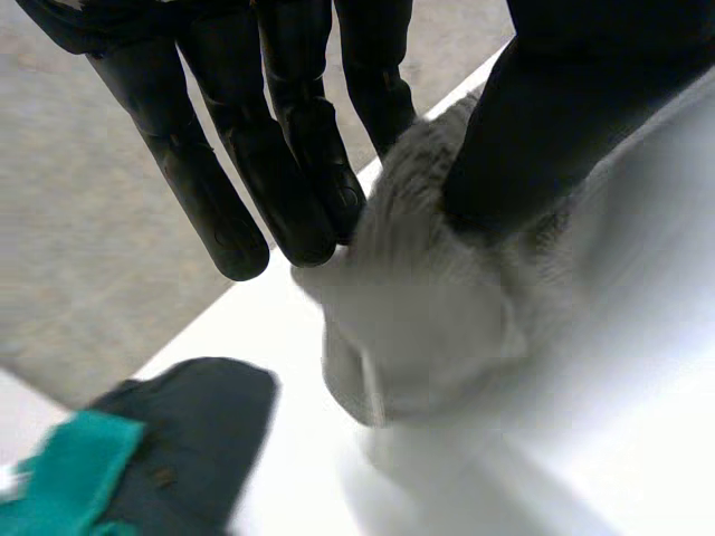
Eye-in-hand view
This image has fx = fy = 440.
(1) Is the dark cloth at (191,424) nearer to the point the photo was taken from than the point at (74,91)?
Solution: yes
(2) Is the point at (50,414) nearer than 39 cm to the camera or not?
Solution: no
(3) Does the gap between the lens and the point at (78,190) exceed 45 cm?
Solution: yes
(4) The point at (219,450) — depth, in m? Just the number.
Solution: 0.335
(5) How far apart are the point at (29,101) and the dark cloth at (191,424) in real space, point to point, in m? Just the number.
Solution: 0.475
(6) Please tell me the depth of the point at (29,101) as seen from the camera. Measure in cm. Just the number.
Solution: 54.0
